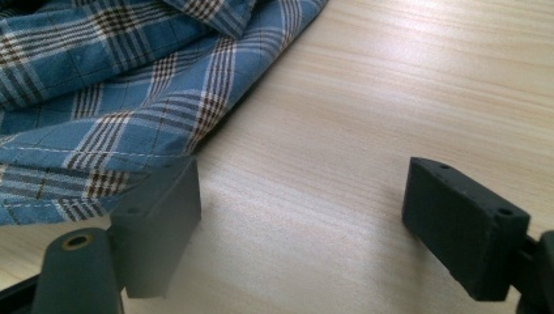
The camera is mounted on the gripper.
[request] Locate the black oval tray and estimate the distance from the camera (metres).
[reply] No black oval tray in this image.
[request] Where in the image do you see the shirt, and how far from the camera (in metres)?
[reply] (118, 84), 0.15 m
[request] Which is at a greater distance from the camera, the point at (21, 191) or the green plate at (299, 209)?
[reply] No green plate visible.
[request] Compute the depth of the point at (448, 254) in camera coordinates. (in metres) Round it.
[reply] 0.08 m.
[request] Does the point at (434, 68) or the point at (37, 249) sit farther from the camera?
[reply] The point at (434, 68).
